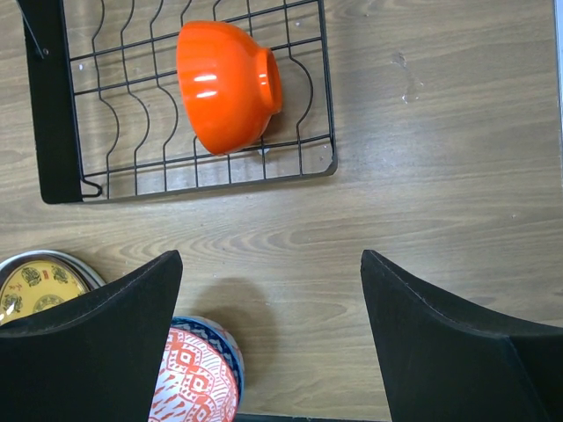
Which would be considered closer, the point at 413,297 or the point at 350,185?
the point at 413,297

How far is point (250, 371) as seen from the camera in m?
0.373

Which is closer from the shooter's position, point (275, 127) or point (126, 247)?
point (275, 127)

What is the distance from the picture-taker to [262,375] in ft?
1.215

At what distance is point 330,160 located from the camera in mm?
343

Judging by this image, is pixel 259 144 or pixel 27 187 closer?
pixel 259 144

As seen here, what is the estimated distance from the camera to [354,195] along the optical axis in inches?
13.39

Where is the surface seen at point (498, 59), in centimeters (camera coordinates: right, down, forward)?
(19.2, -13.8, 30.6)

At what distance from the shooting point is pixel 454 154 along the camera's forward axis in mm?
318

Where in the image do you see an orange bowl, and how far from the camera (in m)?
(229,83), 0.253 m

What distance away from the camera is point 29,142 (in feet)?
1.388

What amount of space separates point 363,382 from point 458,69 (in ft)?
1.036

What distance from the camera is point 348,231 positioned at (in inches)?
13.50

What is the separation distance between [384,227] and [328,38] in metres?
0.194

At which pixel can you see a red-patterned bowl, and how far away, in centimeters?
(189, 378), 28.2 centimeters

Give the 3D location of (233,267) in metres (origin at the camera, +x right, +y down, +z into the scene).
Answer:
(-0.054, 0.059, 0.372)

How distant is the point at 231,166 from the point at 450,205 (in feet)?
0.721

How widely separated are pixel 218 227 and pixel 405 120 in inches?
8.57

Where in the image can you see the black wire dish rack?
(176,167)

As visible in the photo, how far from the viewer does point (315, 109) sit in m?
0.343
